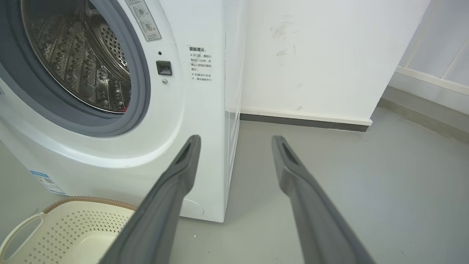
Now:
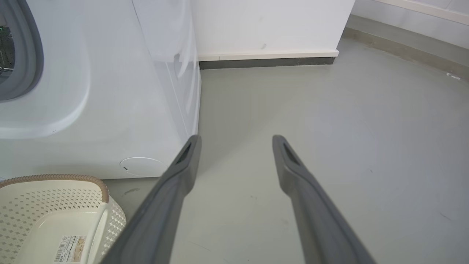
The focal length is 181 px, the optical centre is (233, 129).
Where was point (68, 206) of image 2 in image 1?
[109, 229]
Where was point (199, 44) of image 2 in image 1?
[244, 99]
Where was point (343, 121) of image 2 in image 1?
[376, 192]
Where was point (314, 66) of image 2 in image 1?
[347, 132]
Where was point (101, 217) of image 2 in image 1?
hidden
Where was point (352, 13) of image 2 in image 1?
[389, 85]
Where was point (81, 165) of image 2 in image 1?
[133, 194]
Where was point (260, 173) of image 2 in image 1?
[287, 234]
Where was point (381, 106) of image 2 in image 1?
[416, 182]
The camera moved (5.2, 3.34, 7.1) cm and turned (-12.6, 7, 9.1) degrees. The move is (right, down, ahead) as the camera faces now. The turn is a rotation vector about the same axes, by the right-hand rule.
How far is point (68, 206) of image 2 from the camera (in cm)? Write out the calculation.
Match in image 1: (109, 229)
Lens distortion: too large to triangulate
Depth by eye ≈ 45.1 cm
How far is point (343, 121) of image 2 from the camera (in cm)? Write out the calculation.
Match in image 1: (376, 192)
Lens distortion: small
Without the rotation = (376, 192) rotated by (12.6, -7, -9.1) degrees = (343, 128)
Disparity in y = 128 - 121 = 7 px, too small to triangulate
Depth by eye ≈ 68.1 cm
